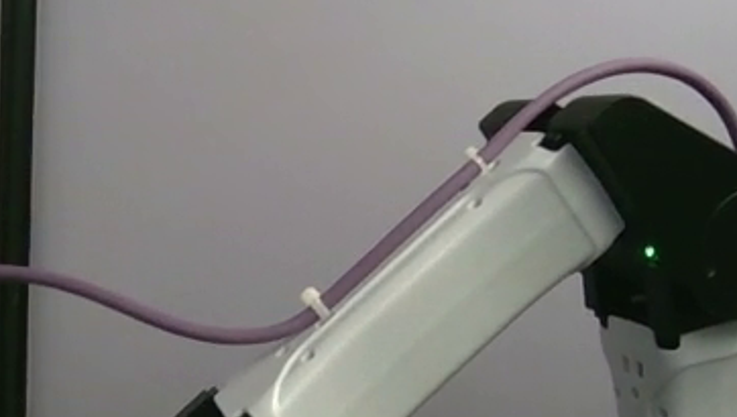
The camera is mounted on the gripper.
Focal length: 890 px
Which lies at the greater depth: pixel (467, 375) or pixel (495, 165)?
pixel (467, 375)
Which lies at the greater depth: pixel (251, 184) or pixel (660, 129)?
pixel (251, 184)
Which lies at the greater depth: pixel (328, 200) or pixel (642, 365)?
pixel (328, 200)
